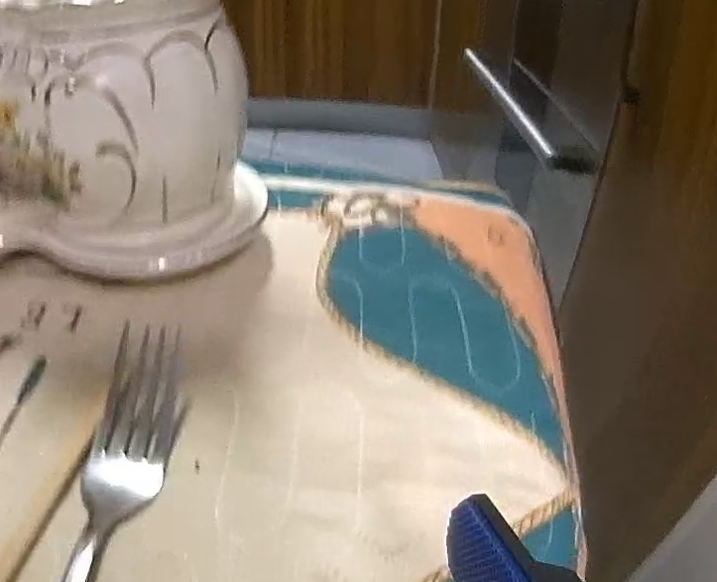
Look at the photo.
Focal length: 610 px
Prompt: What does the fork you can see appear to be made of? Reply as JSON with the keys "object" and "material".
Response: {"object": "fork", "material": "metal"}

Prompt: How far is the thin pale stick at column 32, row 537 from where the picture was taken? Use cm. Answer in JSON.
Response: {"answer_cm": 13.6}

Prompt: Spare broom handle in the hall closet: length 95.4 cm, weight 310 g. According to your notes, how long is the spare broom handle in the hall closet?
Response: 95.4 cm

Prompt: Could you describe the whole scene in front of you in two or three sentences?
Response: A table with a cream, teal and peach patterned covering holds a decorated white pot and a shiny utensil lying near a thin pale stick. Behind and beside the table are brown wood-look surfaces and a dark panel with a silver bar handle. A blue, textured gripper tip pokes in at the bottom edge.

